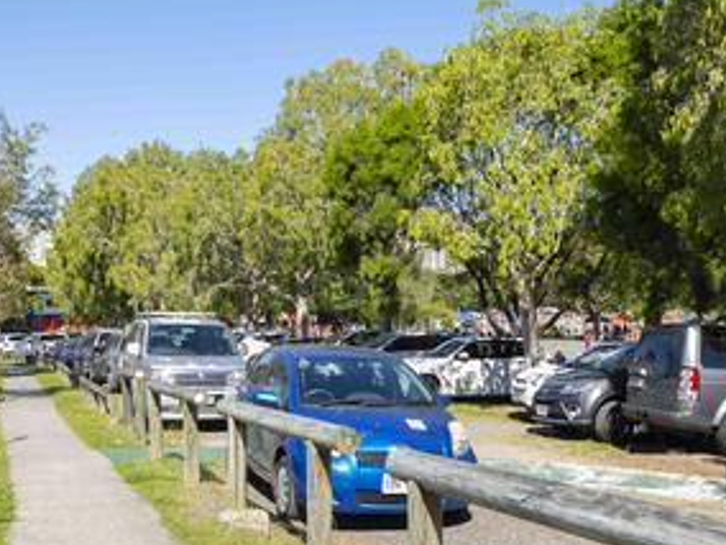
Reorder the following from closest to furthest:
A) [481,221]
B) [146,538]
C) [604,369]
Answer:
[146,538]
[604,369]
[481,221]

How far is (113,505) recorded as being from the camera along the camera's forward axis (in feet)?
31.4

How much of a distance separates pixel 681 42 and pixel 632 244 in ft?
24.5

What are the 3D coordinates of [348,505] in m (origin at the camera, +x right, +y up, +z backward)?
(-0.11, -1.91, -8.54)

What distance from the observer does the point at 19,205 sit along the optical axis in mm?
26630

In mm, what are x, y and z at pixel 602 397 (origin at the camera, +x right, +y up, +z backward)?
(3832, -2010, -16531)

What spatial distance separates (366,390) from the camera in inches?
387

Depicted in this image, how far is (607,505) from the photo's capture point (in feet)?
12.2

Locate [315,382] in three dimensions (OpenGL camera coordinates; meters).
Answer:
(-0.44, -1.05, -9.90)

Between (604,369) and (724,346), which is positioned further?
(604,369)

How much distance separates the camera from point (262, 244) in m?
40.7

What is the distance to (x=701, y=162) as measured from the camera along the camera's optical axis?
14.8 meters

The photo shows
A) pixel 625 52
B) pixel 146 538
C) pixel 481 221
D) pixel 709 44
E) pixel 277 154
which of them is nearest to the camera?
pixel 146 538

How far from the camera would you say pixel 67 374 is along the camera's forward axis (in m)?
37.9

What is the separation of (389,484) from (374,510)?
27 centimetres

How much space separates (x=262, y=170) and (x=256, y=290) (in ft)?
21.6

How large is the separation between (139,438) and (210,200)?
86.8 feet

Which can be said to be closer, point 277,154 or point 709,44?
point 709,44

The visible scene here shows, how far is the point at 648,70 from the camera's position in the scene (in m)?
19.7

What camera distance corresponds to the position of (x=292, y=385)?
9.74m

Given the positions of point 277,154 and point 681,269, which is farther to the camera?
point 277,154

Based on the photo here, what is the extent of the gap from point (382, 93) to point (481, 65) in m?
22.3

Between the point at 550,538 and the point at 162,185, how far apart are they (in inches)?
1733
